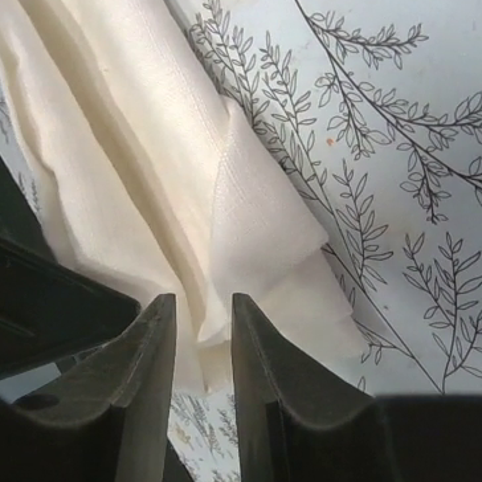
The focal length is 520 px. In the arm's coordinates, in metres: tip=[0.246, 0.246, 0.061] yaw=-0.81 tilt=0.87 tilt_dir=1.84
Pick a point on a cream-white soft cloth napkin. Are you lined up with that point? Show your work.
Cream-white soft cloth napkin: at (167, 197)
Where the gripper would land if lowered straight down: (264, 272)
Gap right in the image ≈ -0.053 m
Gap up in the image ≈ 0.008 m
Image right, in the arm's axes = (cos(yaw), sin(yaw)) = (cos(-0.81), sin(-0.81)) = (0.689, -0.724)
Image up, in the arm's axes = (-sin(yaw), cos(yaw)) = (0.724, 0.689)
Move = gap right × image right + gap up × image up = -0.053 × (0.689, -0.724) + 0.008 × (0.724, 0.689) = (-0.031, 0.044) m
New position = tip + move = (0.246, 0.246) + (-0.031, 0.044) = (0.215, 0.290) m
Distance to move = √((-0.031)² + 0.044²) = 0.054 m
Lined up (within 0.02 m)? 0.054 ≥ 0.02, so no
